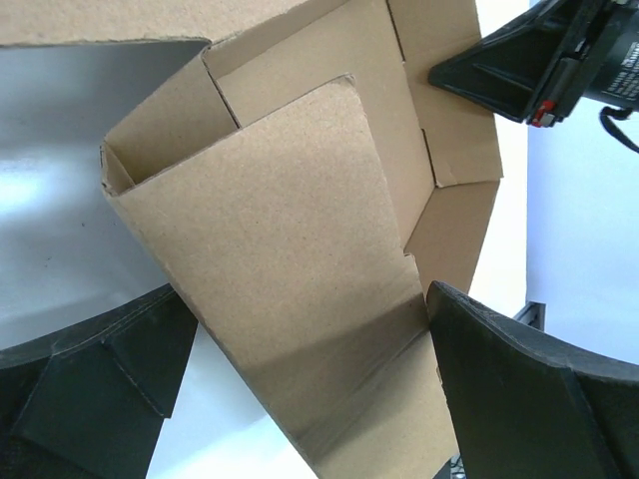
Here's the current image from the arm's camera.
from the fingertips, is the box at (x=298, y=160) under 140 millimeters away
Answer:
Yes.
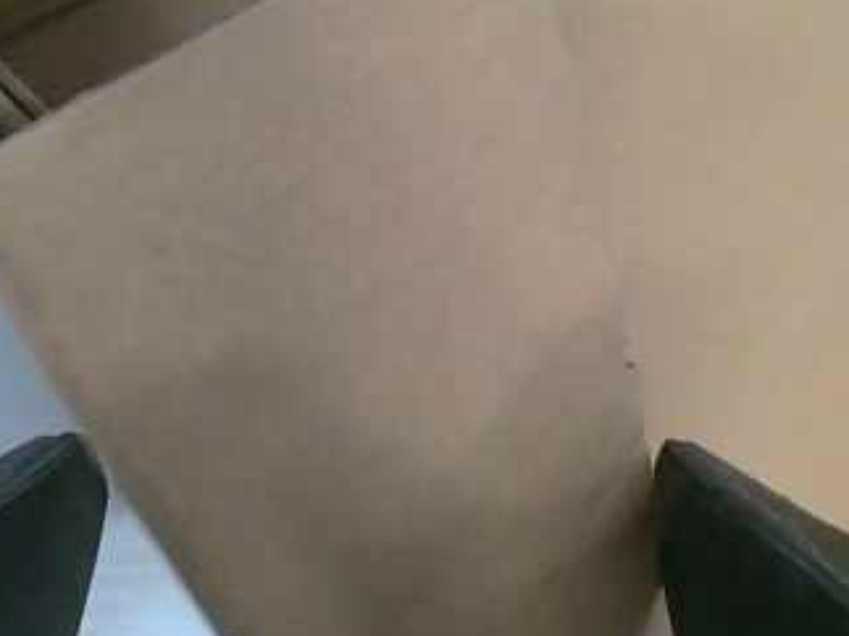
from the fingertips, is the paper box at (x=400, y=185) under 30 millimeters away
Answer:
No.
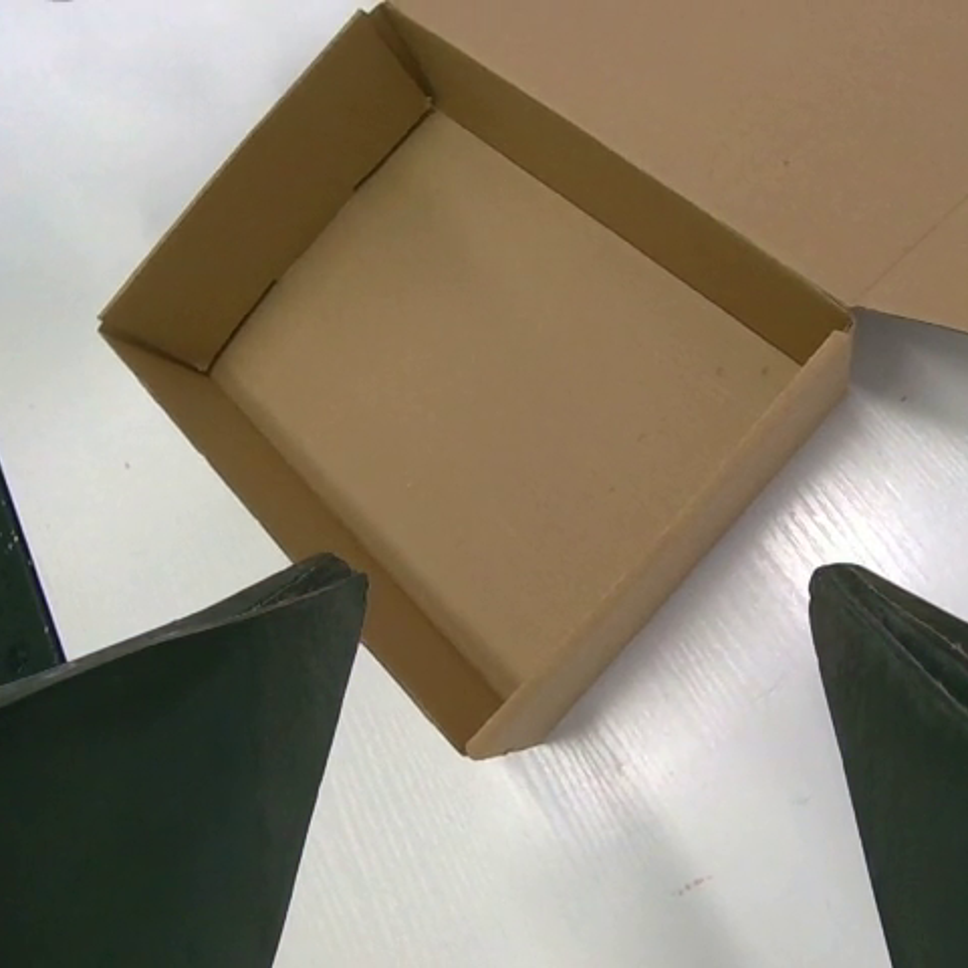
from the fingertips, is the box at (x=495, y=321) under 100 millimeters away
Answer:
No.
